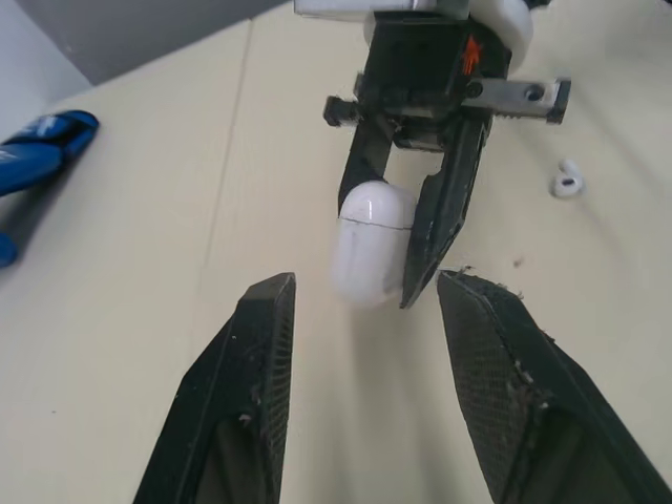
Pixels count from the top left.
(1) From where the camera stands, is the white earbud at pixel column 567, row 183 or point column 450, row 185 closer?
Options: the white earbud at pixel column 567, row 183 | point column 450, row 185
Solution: point column 450, row 185
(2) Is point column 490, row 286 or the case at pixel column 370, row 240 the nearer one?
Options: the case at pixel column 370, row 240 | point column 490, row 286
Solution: point column 490, row 286
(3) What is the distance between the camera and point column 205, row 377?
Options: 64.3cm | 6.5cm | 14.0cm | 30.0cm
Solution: 6.5cm
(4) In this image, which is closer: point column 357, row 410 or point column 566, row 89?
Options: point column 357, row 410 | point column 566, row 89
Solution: point column 566, row 89
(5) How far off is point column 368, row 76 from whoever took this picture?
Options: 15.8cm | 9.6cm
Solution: 15.8cm
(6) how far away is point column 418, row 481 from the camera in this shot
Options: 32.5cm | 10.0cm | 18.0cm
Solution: 18.0cm
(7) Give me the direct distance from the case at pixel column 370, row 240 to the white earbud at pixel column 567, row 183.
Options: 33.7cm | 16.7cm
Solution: 16.7cm
